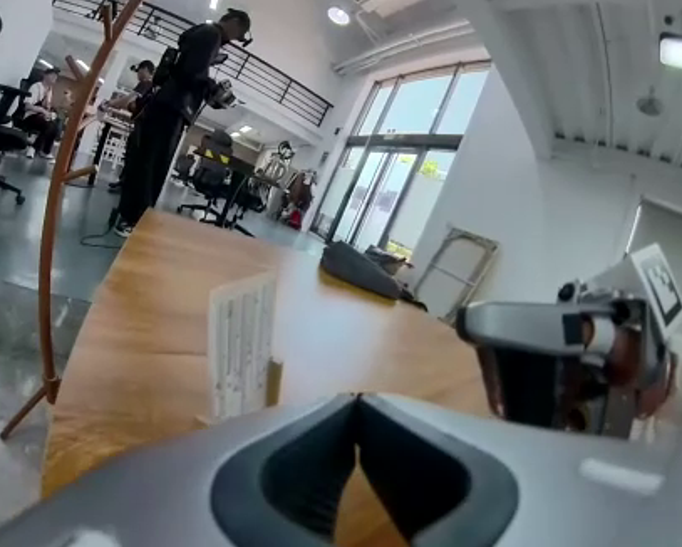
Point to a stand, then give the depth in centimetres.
(242, 343), 16 cm
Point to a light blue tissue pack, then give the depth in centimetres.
Not in view.
